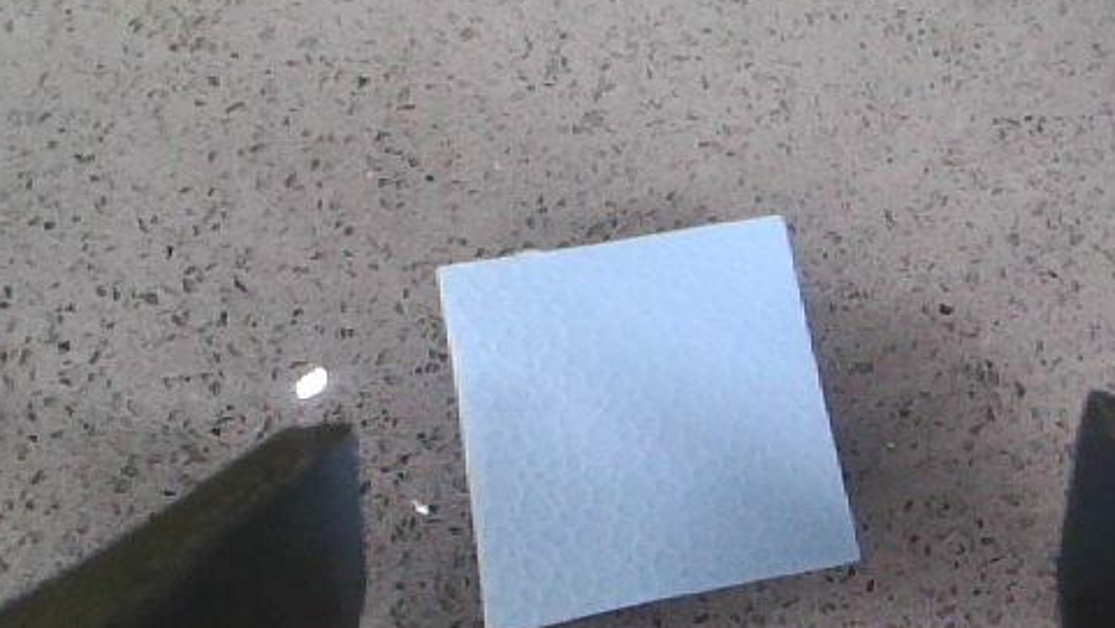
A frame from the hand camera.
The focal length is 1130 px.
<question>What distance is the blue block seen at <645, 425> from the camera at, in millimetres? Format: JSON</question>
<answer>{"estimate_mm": 183}</answer>
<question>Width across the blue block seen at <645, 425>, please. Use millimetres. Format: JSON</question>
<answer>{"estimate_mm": 59}</answer>
